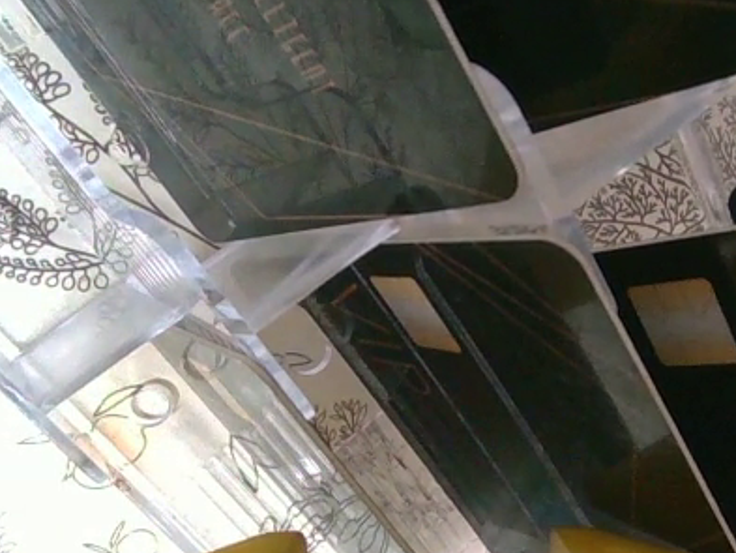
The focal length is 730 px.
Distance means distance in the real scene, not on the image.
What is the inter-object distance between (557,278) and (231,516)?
0.09 meters

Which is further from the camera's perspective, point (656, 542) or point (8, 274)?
point (8, 274)

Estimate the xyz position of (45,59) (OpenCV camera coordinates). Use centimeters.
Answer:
(-4.6, -3.1, 10.8)

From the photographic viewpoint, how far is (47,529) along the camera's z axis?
0.12 m

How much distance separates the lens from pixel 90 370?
11.9 cm

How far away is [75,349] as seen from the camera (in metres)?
0.12

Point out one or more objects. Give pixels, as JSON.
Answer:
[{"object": "clear tray", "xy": [100, 287]}]

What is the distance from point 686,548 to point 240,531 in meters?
0.08

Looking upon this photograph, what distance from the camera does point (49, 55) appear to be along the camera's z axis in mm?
108

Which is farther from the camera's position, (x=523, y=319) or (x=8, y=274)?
(x=8, y=274)

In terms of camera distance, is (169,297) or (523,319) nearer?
(523,319)

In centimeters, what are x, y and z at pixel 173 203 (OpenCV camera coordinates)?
(-3.0, -1.1, 11.6)

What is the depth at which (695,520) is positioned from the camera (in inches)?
3.21

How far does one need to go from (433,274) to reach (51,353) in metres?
0.07

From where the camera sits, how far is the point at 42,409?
0.386 ft

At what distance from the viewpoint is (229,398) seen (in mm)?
128

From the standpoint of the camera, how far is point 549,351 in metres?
0.08
